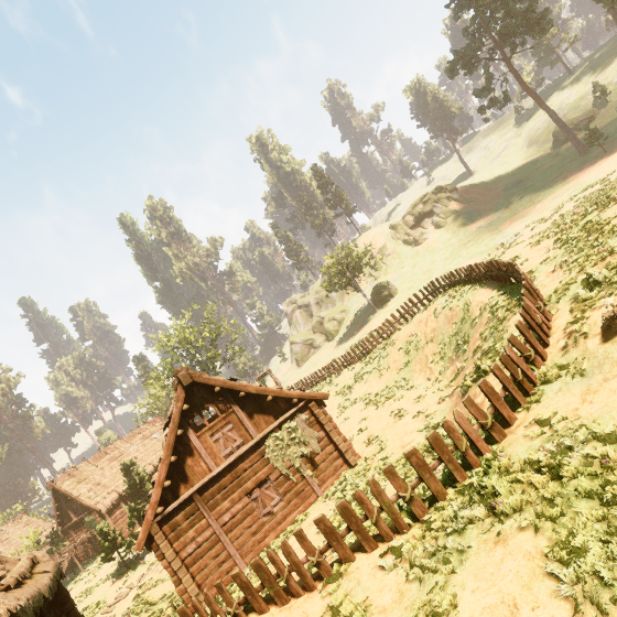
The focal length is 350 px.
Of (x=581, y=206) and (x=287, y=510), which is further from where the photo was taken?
(x=581, y=206)

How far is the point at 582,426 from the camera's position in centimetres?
667

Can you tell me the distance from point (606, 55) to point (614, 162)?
165 feet

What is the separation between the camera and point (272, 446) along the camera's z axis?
15041 mm

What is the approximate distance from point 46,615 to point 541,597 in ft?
46.3

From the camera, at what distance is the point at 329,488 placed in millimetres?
15175

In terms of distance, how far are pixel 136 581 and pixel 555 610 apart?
23733mm

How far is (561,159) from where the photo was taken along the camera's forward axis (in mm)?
45771

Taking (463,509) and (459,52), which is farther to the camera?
(459,52)

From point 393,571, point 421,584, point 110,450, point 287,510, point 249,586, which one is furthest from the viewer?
point 110,450

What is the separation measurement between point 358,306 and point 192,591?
4551 centimetres

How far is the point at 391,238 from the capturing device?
59886mm

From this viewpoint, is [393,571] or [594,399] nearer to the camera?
[393,571]

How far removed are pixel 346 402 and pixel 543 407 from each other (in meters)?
19.5

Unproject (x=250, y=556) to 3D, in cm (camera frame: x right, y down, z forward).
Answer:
(-228, 985, 1371)

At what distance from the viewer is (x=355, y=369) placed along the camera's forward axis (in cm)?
2921

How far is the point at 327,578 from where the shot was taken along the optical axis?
24.9 feet

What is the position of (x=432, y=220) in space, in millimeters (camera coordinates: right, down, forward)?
(19685, -13778, 56277)

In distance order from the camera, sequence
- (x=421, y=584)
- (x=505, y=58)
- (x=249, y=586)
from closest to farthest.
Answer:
(x=421, y=584) < (x=249, y=586) < (x=505, y=58)

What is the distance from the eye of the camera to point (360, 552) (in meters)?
7.80

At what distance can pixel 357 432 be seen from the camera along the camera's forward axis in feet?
62.8

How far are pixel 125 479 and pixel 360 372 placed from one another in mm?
22784

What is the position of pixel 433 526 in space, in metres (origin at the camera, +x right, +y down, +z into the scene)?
(2.47, 4.31, 6.86)
